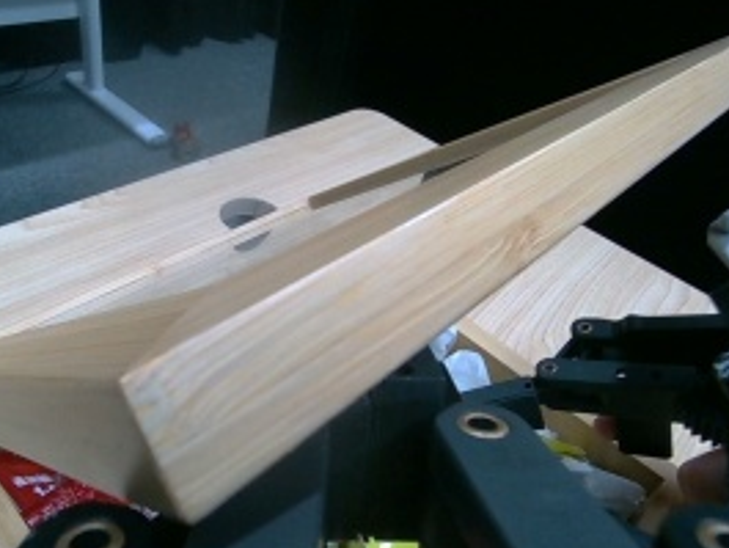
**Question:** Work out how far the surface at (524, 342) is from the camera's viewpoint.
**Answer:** Looks like 43 centimeters.

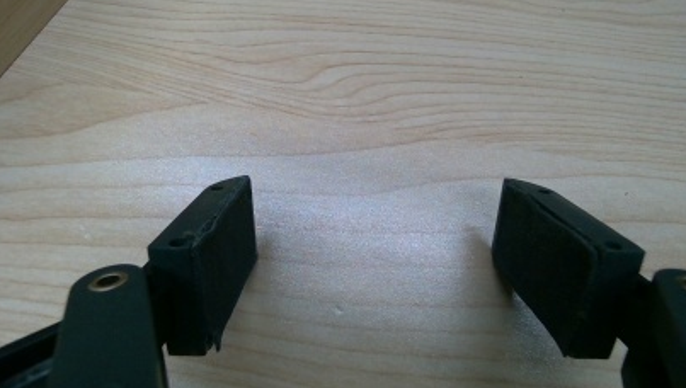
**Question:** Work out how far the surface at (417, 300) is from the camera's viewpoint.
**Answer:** Looks like 10 centimeters.

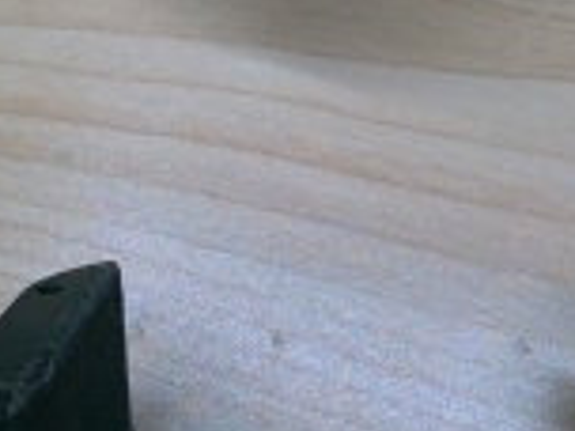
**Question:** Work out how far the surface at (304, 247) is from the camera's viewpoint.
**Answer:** Looks like 12 centimeters.

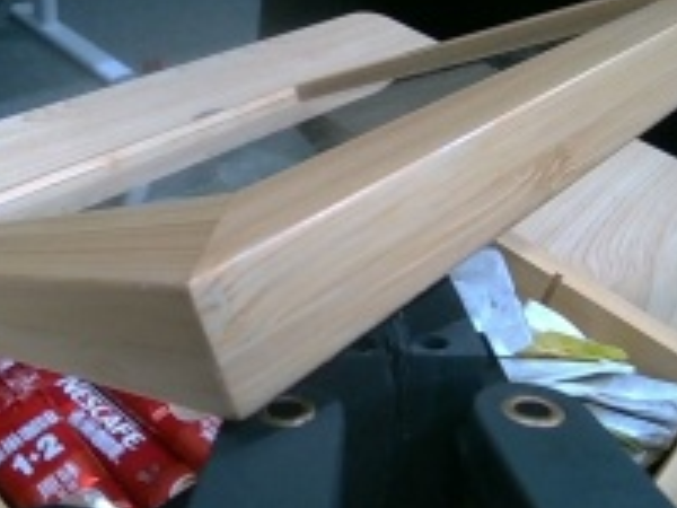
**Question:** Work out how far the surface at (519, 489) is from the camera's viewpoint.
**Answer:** Looks like 6 centimeters.

